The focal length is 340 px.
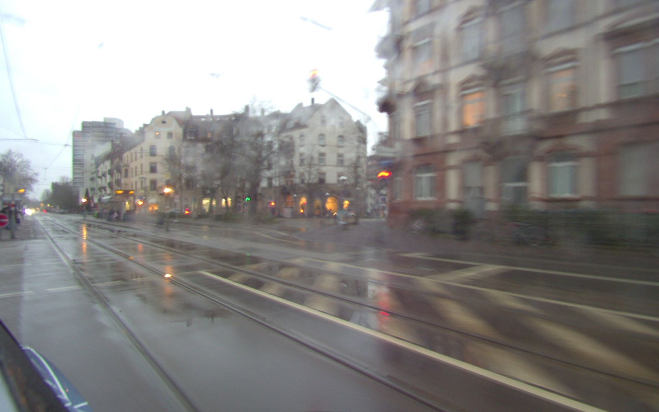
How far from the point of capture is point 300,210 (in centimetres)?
6205

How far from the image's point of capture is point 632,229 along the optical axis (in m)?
10.2

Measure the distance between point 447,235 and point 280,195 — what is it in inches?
2033

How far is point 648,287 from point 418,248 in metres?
6.50

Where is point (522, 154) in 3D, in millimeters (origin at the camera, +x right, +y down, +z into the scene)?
(9667, -2383, 16743)

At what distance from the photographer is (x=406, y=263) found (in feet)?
69.6

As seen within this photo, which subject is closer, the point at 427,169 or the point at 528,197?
the point at 528,197

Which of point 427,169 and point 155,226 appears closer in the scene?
point 427,169

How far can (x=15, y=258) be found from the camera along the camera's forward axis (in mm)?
10064

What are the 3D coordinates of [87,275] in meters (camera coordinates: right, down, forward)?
(-5.29, 1.53, 7.65)

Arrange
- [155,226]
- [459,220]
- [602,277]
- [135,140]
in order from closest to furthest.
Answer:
[602,277], [459,220], [155,226], [135,140]

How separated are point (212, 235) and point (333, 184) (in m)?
43.8

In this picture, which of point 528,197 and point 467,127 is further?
point 467,127

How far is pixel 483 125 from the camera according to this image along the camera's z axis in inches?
667

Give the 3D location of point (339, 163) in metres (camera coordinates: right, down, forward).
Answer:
(2.76, -7.22, 62.19)

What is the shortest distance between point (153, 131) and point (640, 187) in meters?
74.9

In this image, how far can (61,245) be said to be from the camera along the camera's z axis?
13933 millimetres

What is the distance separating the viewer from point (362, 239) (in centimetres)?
1595

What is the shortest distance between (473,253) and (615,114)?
29.6 ft

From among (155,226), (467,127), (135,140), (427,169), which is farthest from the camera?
(135,140)

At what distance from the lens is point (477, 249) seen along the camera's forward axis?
11.0 meters

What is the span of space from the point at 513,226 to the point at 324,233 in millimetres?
10174

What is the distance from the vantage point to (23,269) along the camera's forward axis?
804 cm
